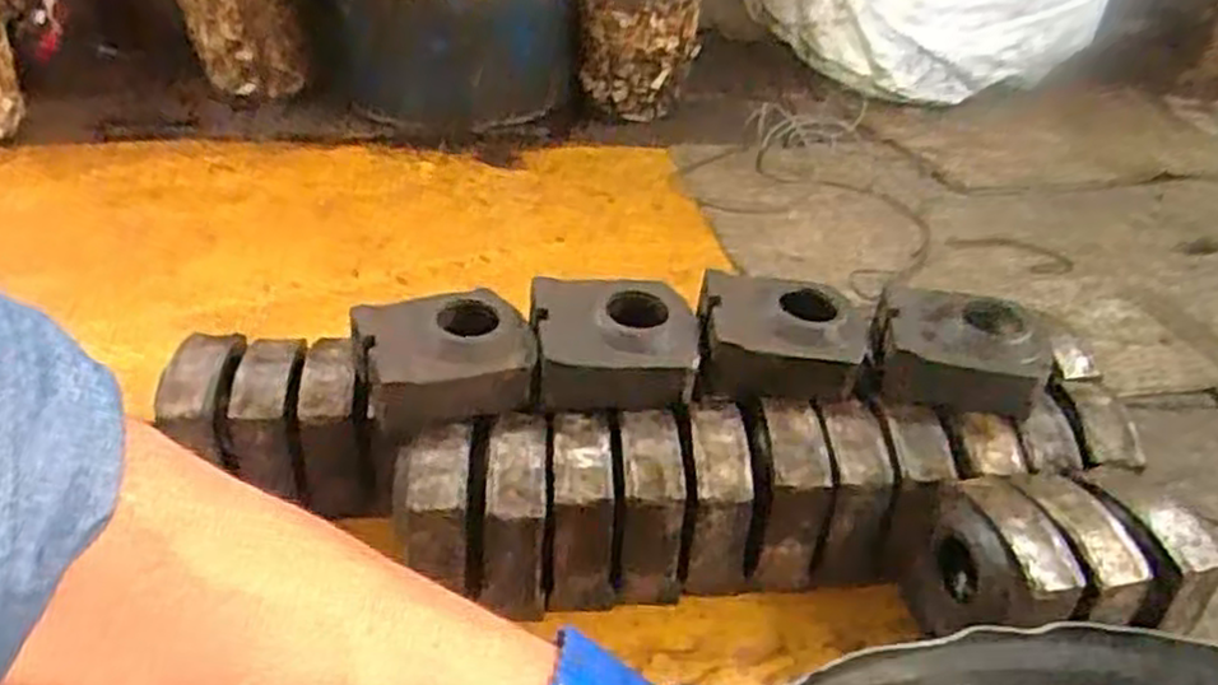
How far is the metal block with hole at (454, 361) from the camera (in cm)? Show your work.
Endpoints: (366, 376), (536, 340)
Actual size ≈ 19.8 cm
Size in the image = √((536 - 366)² + (376 - 340)²) = 174 px
Focal length ≈ 940 px
Distance from the camera = focal length · actual size / size in the image = 940 · 19.8 / 174 = 107.0 cm
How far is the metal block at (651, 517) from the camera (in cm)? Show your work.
Endpoints: (651, 409), (651, 603)
Actual size ≈ 21.7 cm
Size in the image = 603 - 409 = 194 px
Distance from the camera = focal length · actual size / size in the image = 940 · 21.7 / 194 = 105.1 cm
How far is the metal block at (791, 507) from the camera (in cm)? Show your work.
Endpoints: (799, 401), (788, 590)
Actual size ≈ 21.5 cm
Size in the image = √((799 - 788)² + (590 - 401)²) = 189 px
Distance from the camera = focal length · actual size / size in the image = 940 · 21.5 / 189 = 106.9 cm
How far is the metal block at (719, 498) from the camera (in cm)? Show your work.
Endpoints: (723, 404), (717, 594)
Actual size ≈ 21.6 cm
Size in the image = √((723 - 717)² + (594 - 404)²) = 190 px
Distance from the camera = focal length · actual size / size in the image = 940 · 21.6 / 190 = 106.9 cm
